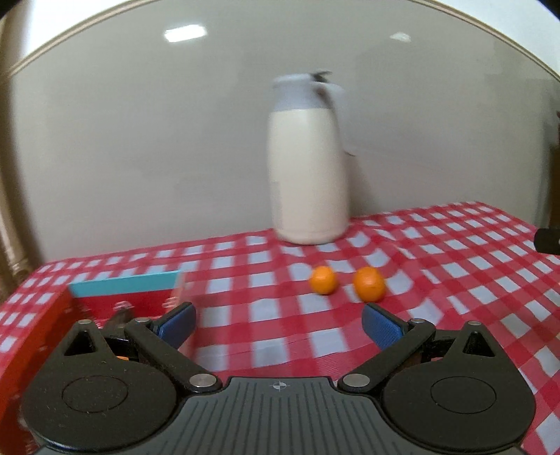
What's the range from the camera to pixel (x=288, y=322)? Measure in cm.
26.2 centimeters

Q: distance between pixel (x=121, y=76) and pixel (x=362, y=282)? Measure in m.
0.562 meters

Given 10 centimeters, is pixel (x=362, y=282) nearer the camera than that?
No

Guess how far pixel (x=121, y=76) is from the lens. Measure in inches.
14.7 inches

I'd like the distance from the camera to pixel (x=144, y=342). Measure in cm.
7.6 centimeters

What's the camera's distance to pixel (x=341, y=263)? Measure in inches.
14.0 inches

